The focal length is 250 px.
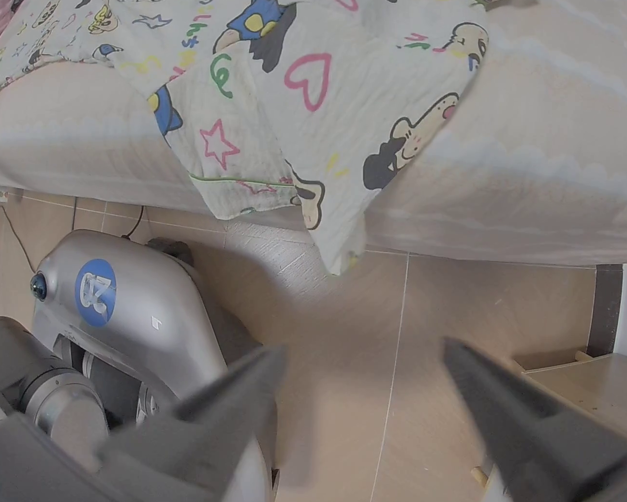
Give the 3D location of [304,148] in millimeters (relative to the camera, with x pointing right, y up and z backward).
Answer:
(-5, 43, -101)

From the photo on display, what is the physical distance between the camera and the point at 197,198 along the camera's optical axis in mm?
195

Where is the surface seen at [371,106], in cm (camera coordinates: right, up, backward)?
(2.2, 5.9, -9.0)

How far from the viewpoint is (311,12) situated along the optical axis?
7.8cm

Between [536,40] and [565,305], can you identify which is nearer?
[536,40]

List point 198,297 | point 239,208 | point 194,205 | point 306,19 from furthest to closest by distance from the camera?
point 198,297 > point 194,205 > point 239,208 > point 306,19

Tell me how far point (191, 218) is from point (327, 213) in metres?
0.52

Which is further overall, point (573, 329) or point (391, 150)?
point (573, 329)

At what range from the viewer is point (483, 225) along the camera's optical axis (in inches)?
6.39

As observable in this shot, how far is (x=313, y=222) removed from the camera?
119mm

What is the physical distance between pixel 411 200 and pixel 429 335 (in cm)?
44.2

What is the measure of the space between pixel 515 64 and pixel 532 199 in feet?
0.27

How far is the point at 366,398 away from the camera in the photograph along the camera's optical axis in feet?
1.65

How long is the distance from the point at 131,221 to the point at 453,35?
708 mm

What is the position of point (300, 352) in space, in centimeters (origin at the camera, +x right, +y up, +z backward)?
(-3.0, -21.1, -51.6)

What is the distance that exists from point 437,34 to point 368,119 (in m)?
0.06

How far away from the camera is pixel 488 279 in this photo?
467 millimetres

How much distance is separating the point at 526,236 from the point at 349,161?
0.18 m

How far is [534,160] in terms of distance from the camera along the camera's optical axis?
9.8cm

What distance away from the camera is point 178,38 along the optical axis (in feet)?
0.35

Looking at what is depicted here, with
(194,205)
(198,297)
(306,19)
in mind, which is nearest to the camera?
(306,19)

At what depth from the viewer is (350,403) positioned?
1.659 feet

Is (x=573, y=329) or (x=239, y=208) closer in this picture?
(x=239, y=208)
